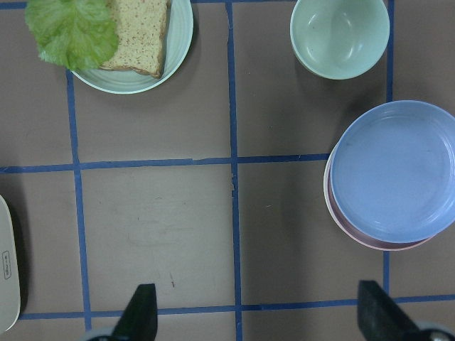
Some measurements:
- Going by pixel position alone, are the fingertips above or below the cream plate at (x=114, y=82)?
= below
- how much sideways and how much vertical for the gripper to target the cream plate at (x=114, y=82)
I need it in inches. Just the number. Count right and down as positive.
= [-7.2, -5.9]
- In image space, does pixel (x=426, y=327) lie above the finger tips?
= no
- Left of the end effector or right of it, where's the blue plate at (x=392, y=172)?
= right
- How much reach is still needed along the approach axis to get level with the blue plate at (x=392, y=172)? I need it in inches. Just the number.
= 13.9
